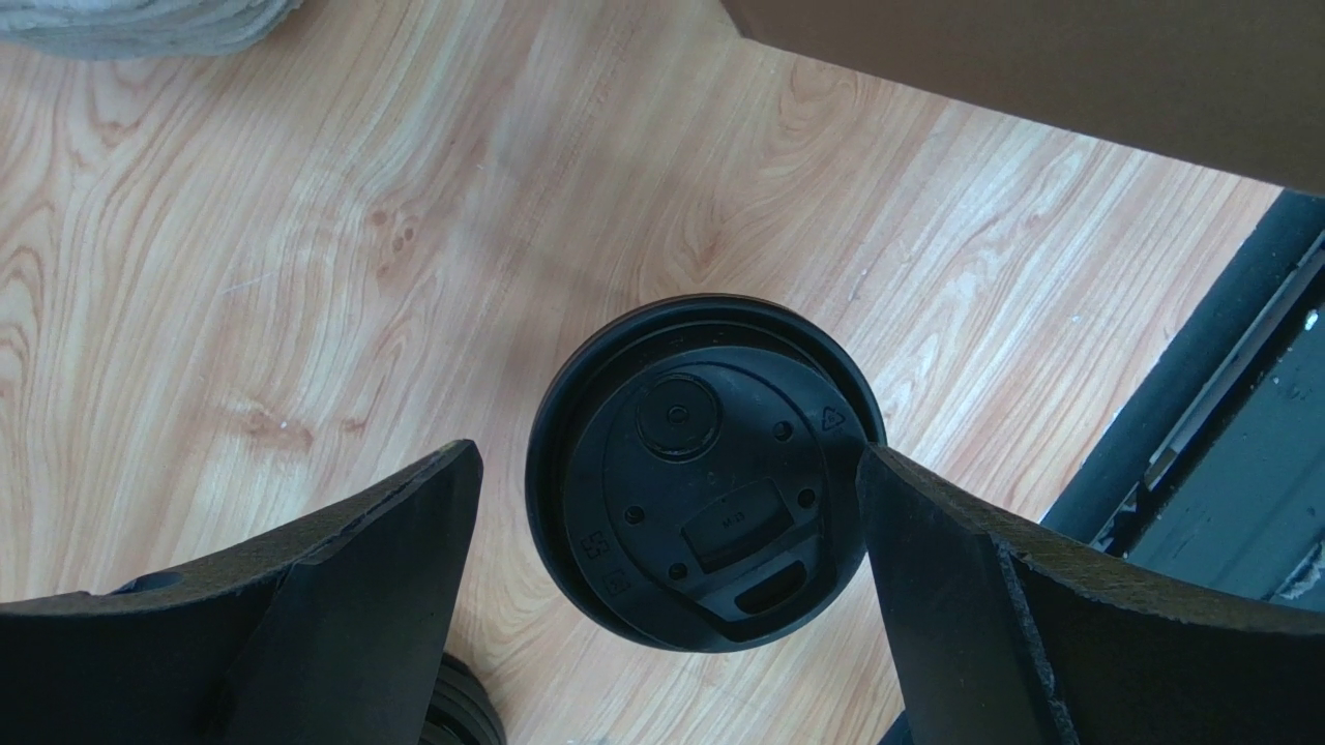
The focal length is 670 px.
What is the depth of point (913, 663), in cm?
11.6
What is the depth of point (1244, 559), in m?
0.27
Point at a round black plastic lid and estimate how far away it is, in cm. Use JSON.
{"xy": [706, 425], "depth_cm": 14.9}
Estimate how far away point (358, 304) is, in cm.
24.4
